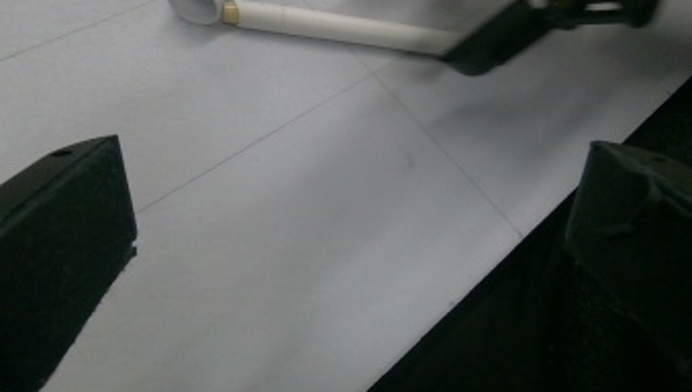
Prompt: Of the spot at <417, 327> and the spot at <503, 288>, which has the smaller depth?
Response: The nearer to the camera, of the spot at <417, 327> and the spot at <503, 288>, is the spot at <417, 327>.

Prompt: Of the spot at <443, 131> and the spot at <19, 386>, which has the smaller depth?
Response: The nearer to the camera, of the spot at <443, 131> and the spot at <19, 386>, is the spot at <19, 386>.

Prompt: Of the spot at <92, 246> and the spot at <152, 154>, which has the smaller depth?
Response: The nearer to the camera, of the spot at <92, 246> and the spot at <152, 154>, is the spot at <92, 246>.

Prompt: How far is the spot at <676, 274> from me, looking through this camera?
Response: From the viewpoint of this photo, the spot at <676, 274> is 6.9 cm away.

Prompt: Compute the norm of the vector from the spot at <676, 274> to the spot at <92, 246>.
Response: The 3D distance between the spot at <676, 274> and the spot at <92, 246> comes to 9.3 cm.

